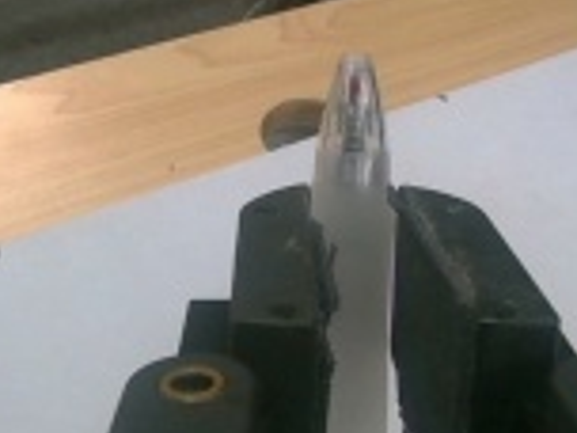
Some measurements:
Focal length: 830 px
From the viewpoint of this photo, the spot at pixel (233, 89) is thirty-eight centimetres away.
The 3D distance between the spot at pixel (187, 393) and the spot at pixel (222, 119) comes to thirty centimetres.
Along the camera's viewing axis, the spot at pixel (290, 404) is eight centimetres out.
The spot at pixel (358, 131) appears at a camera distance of eleven centimetres.
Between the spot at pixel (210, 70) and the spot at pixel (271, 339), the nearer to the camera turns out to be the spot at pixel (271, 339).
